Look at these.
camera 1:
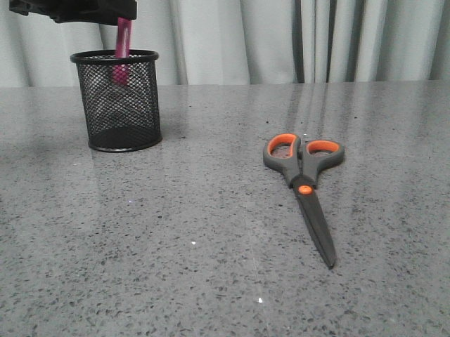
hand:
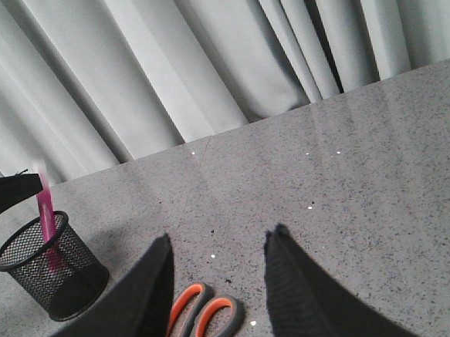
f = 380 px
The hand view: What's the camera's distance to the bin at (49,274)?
It's 41cm away.
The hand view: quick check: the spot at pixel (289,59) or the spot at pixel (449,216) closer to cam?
Going with the spot at pixel (449,216).
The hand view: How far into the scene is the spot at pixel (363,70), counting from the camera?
59cm, roughly.
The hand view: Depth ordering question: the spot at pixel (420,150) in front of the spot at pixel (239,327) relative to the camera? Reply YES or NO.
NO
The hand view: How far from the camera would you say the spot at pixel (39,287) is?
It's about 41cm away.
